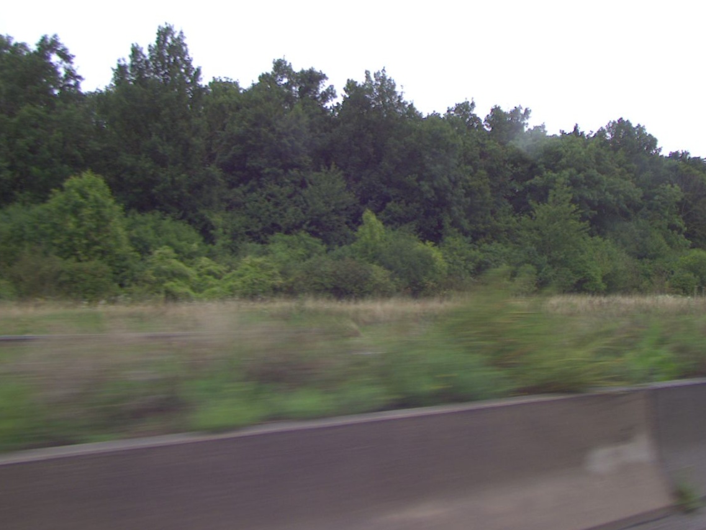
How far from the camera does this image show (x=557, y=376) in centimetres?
408

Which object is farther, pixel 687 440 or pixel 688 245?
pixel 688 245

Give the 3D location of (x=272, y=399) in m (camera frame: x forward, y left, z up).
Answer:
(3.42, 0.46, -0.73)

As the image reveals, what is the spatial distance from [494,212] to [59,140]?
3616 cm

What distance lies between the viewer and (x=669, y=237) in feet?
220

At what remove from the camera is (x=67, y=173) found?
36.6 m

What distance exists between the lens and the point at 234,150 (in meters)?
46.9

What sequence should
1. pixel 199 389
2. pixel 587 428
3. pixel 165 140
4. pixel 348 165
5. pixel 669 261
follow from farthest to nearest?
pixel 669 261 > pixel 348 165 > pixel 165 140 > pixel 587 428 > pixel 199 389

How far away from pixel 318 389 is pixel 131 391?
1003 millimetres

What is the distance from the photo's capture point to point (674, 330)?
5559mm

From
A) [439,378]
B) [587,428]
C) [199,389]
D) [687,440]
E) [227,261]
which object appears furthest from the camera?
[227,261]

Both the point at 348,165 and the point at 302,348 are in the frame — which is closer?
the point at 302,348

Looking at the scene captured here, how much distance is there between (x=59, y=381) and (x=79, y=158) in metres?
48.1

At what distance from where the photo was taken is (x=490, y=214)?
52.8 m

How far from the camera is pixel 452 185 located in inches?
1990

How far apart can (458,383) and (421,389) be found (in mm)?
249

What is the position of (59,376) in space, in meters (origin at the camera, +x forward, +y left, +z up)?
(2.98, 1.45, -0.53)

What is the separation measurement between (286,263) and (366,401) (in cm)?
3103

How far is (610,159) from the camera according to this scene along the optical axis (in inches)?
2570

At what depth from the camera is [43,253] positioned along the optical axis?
96.6 ft

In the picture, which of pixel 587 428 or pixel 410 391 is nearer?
pixel 410 391

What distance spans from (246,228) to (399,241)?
38.2ft

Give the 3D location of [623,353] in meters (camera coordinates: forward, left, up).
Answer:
(4.77, -2.10, -0.66)
